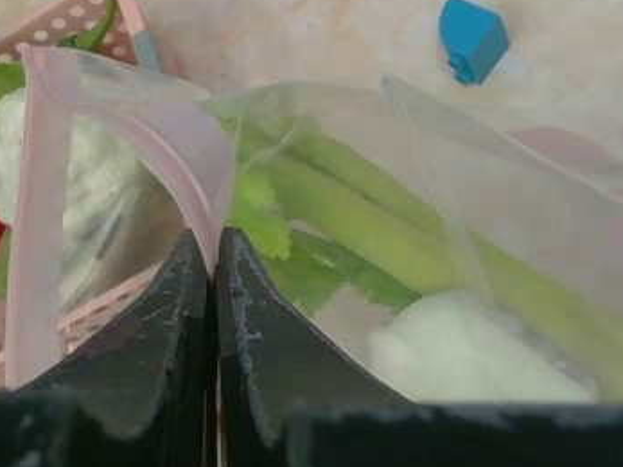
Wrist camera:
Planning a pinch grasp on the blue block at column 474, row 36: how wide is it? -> 1.5 in
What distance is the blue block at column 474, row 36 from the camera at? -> 16.0 in
